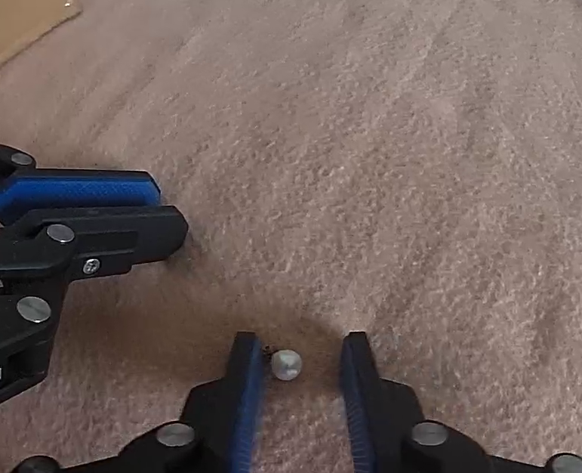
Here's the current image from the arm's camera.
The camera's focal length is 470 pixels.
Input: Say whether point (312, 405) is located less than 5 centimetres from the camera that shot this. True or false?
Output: false
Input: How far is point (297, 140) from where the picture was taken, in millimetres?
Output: 158 millimetres
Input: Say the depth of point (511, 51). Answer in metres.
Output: 0.182 metres
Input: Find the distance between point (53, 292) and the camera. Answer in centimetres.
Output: 9.2 centimetres
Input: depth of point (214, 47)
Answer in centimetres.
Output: 18.5 centimetres
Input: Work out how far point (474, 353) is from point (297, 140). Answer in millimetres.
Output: 91 millimetres
